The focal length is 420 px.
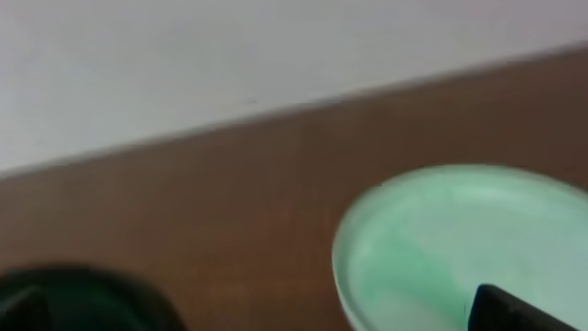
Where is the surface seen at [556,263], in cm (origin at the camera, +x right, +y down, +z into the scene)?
(17.0, 6.4, 29.1)

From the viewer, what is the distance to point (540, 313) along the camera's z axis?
0.274 ft

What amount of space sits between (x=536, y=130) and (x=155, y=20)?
46.1cm

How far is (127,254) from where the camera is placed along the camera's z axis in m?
0.403

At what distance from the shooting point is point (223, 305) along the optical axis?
324 mm

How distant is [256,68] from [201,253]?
295 millimetres

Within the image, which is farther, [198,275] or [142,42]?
[142,42]

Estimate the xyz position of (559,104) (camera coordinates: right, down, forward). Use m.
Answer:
(0.281, -0.064, 0.477)

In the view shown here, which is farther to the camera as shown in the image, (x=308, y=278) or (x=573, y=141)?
(x=573, y=141)

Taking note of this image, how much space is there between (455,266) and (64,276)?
330 millimetres

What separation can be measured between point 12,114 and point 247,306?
0.505 metres

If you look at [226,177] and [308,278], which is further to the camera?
[226,177]

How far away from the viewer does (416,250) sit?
0.322 m

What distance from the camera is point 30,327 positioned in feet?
0.269

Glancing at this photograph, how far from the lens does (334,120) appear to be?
0.555m

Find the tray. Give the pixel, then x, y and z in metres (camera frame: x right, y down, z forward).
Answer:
(101, 314), at (-0.158, 0.123, 0.331)

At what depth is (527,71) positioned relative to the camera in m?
0.564

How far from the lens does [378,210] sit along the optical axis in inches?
13.57
